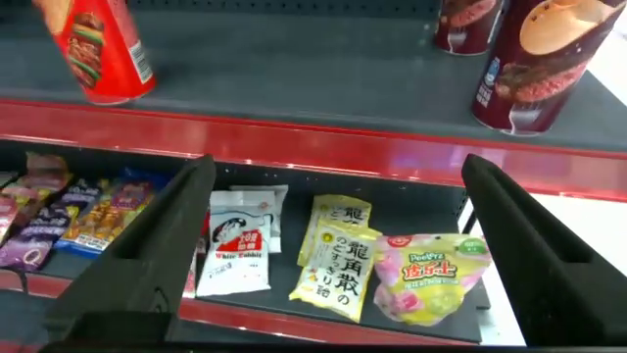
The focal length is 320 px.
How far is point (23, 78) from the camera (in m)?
0.351
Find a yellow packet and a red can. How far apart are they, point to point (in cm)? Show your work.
Yellow packet: pixel (331, 285), depth ≈ 59.8 cm
Red can: pixel (468, 16), depth ≈ 35.2 cm
Difference in the image plane ≈ 40.0 cm
Depth difference = 59.8 - 35.2 = 24.6 cm
Total distance = √(difference in the image plane² + depth difference²) = √(40.0² + 24.6²) = 47.0 cm
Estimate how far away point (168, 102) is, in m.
0.304
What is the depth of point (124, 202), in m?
0.730
